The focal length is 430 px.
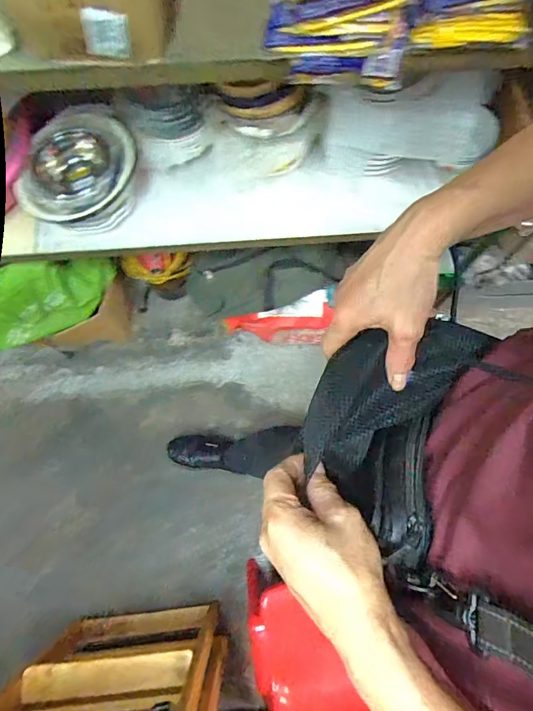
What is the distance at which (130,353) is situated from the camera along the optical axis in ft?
4.513

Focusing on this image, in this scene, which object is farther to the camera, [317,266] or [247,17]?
[317,266]

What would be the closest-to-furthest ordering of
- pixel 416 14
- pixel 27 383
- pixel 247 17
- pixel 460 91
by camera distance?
pixel 416 14
pixel 247 17
pixel 460 91
pixel 27 383

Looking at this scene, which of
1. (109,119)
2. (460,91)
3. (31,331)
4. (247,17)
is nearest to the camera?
(247,17)

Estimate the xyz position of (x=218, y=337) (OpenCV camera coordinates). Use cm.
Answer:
(-15.3, -5.8, 135.6)

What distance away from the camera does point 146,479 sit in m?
1.268

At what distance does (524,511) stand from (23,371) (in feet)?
5.000

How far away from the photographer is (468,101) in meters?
0.716

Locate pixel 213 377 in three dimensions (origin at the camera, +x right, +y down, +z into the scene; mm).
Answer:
(-166, 69, 1333)

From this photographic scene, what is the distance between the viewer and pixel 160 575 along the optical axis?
1176 mm

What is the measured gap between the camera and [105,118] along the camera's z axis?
83.5cm

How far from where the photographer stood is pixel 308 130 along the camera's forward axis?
872 millimetres

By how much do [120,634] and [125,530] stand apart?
251mm

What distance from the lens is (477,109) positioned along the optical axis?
0.733 meters

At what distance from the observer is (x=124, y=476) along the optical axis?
1.285 m

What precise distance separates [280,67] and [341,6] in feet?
0.284

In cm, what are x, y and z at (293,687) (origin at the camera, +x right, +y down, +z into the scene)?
(5.5, 66.0, 85.1)

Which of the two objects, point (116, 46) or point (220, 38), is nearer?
point (116, 46)

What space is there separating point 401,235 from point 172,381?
43.88 inches

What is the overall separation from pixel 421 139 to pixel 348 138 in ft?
0.439

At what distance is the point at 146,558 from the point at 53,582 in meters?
0.263

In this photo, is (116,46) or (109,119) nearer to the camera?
(116,46)

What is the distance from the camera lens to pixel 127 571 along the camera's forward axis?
1179 millimetres
